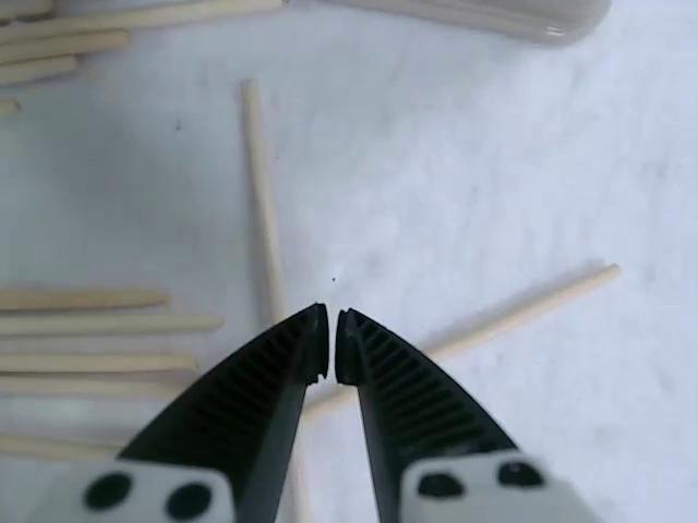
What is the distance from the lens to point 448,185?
156mm

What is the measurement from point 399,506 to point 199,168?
0.11m

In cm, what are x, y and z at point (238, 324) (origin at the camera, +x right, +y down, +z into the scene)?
(-3.7, 1.9, 15.1)

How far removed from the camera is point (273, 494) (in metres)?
0.09

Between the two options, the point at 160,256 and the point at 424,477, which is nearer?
the point at 424,477

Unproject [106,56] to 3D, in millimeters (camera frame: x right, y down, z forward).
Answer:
(-75, -62, 148)

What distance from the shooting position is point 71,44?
5.77 inches

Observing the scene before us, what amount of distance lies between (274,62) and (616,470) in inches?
6.66

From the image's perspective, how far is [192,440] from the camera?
8.4cm

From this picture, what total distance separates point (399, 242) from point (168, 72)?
8.7 cm

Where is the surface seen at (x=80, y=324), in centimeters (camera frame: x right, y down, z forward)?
(-8.3, 1.9, 14.8)

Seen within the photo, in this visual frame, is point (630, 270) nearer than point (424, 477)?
No

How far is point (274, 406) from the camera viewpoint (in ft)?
0.31

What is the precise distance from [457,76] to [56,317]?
0.471 ft

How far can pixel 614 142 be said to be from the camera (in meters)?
0.16

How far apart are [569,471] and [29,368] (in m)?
0.17

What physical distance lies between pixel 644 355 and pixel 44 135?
7.82 inches

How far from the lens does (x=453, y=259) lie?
0.16 meters

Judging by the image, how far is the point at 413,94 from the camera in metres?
0.15

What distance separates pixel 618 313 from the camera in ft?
0.52

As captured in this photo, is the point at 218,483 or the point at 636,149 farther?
the point at 636,149
